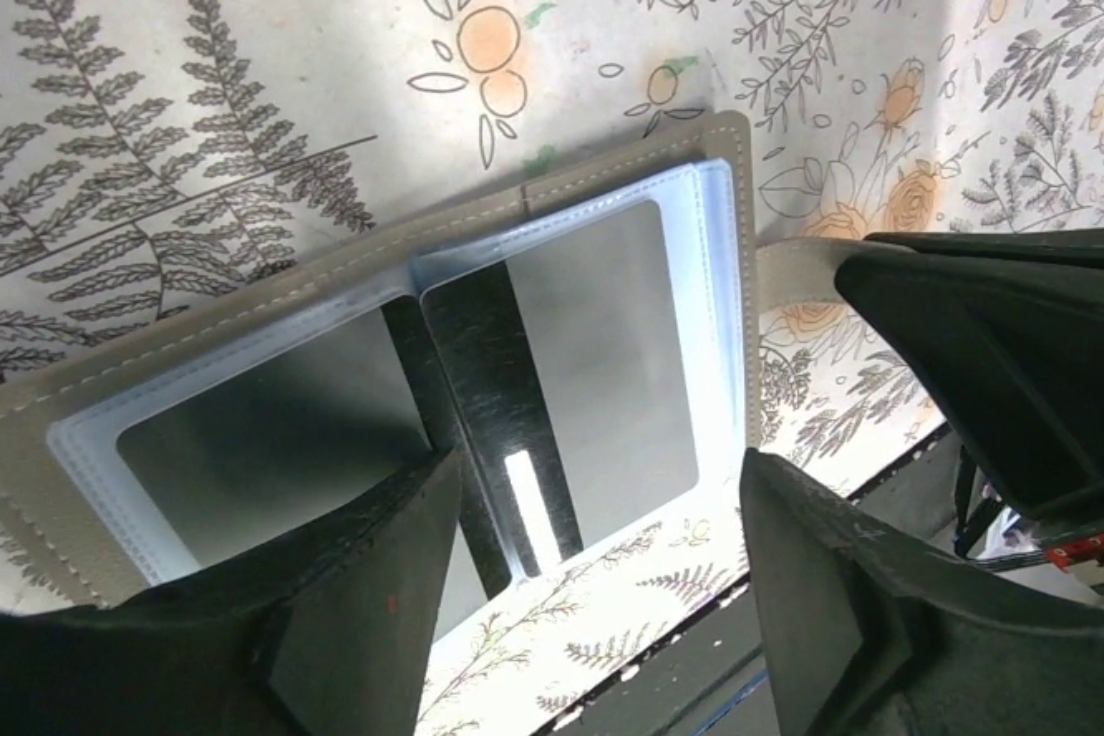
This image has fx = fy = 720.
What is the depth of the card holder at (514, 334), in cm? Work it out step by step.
True size ≈ 15.8 cm
Edges: (49, 579), (741, 296)
Size in pixels = √((741 − 49)² + (579 − 296)²) = 748 px
Distance = focal length × true size ÷ size in pixels = 720 × 15.8 ÷ 748 = 15.2 cm
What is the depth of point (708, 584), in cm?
25.2
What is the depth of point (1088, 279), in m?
0.15
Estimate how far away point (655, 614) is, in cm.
24.0
